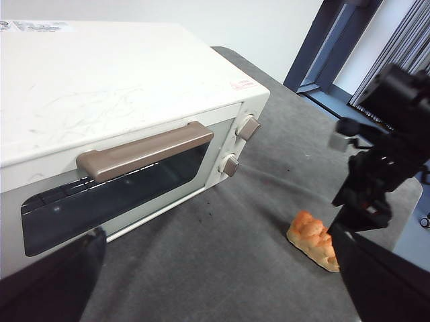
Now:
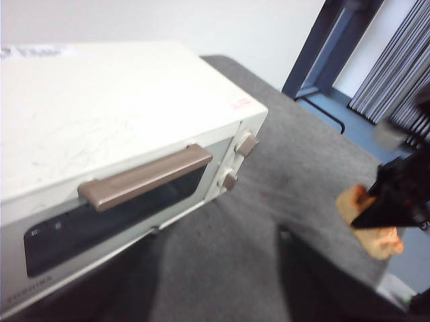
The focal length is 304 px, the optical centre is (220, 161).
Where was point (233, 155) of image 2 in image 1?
[234, 138]
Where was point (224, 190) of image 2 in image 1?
[225, 176]
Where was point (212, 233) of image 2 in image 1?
[213, 219]
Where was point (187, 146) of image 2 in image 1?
[188, 123]
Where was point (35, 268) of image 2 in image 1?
[33, 245]
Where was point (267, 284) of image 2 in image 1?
[269, 269]
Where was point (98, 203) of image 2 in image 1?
[97, 173]
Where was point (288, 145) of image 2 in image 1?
[289, 136]
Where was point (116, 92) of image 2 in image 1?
[116, 68]
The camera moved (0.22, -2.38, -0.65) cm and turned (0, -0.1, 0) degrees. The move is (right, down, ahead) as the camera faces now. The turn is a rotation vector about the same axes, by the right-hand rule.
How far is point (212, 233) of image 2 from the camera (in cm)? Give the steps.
Same point in image 1: (213, 219)
Lens distortion: small
With the camera's turn undone = (213, 219) rotated by (0, 0.1, 0) degrees = (214, 219)
Shift in y = 219 − 233 = -14 px
Pixels from centre = 219 − 161 = 58 px
Depth = (focal length × move down − pixels from centre × move ahead) / shift = (304 × (-2.38) − 58 × (-0.65)) / (-14) = (-723.52 − (-37.7)) / (-14) = -685.82 / (-14) = 49.0 cm
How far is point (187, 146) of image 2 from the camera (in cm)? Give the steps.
Same point in image 1: (188, 123)
Lens distortion: small
With the camera's turn undone = (188, 123) rotated by (0, 0.1, 0) degrees = (189, 123)
Shift in y = 123 − 146 = -23 px
Pixels from centre = 123 − 161 = -38 px
Depth = (focal length × move down − pixels from centre × move ahead) / shift = (304 × (-2.38) − (-38) × (-0.65)) / (-23) = (-723.52 − 24.7) / (-23) = -748.22 / (-23) = 32.5 cm
